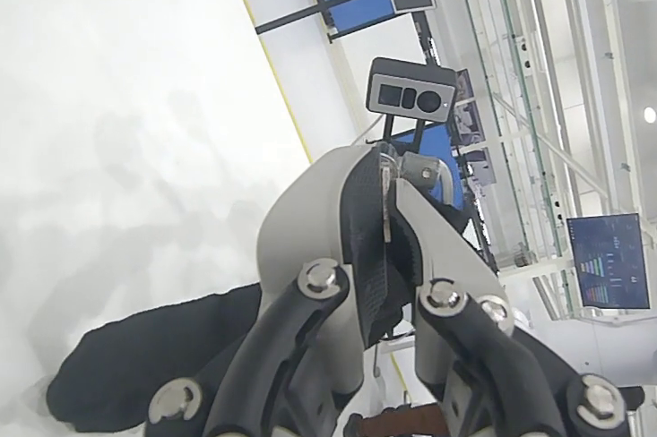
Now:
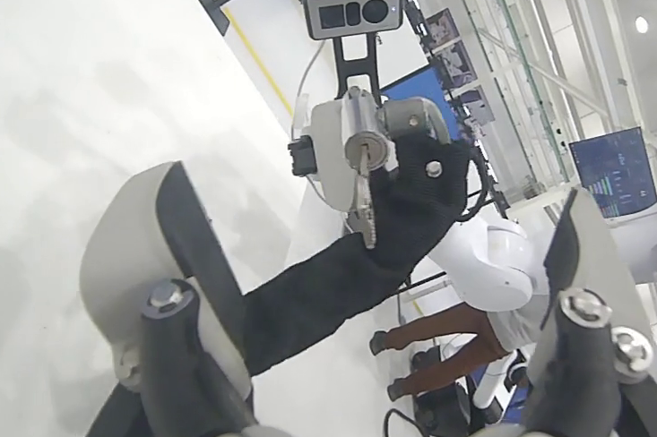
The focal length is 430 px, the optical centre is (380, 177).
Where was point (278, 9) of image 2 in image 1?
[308, 45]
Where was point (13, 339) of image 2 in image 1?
hidden
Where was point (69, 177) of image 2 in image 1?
[138, 202]
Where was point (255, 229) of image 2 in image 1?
hidden
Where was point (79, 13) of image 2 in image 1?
[164, 47]
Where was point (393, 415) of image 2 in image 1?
out of view
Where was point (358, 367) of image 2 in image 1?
hidden
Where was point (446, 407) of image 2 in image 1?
out of view
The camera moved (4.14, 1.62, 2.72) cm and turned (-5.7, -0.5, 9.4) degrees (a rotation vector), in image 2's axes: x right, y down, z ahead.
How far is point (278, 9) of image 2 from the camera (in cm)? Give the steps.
Match in image 1: (308, 45)
Lens distortion: small
Without the rotation = (308, 45) rotated by (5.7, 0.5, -9.4) degrees = (285, 11)
Parallax in x = 285 - 278 = 7 px, too small to triangulate
Depth by eye: about 359.2 cm
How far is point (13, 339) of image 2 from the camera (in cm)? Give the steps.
Match in image 1: hidden, so can't triangulate
Depth by eye: about 21.3 cm
